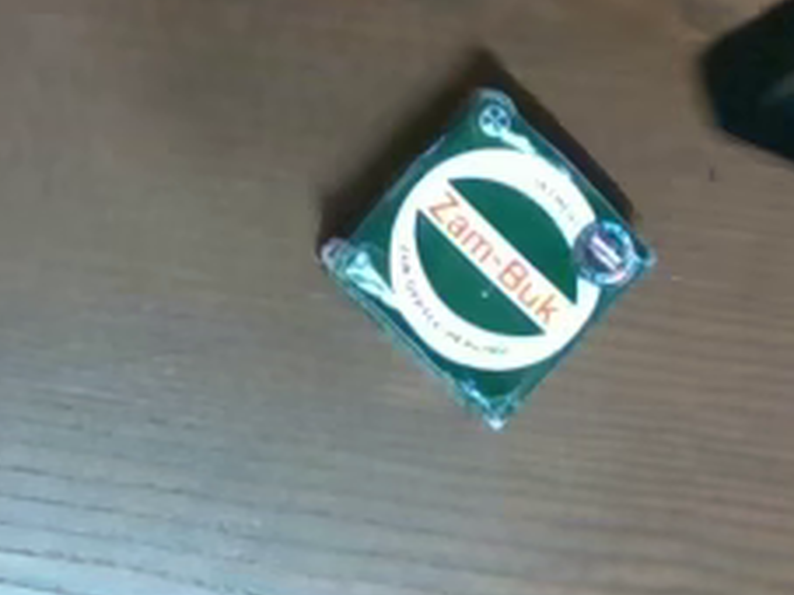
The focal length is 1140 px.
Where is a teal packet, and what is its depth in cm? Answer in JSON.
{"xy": [494, 253], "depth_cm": 29.1}
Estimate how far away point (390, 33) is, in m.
0.311
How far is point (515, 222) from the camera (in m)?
0.291
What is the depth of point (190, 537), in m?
0.305
